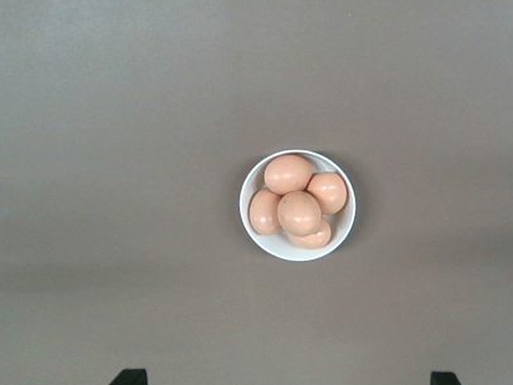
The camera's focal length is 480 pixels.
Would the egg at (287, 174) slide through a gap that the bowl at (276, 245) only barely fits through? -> yes
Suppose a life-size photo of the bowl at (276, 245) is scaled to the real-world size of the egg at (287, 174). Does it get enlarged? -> no
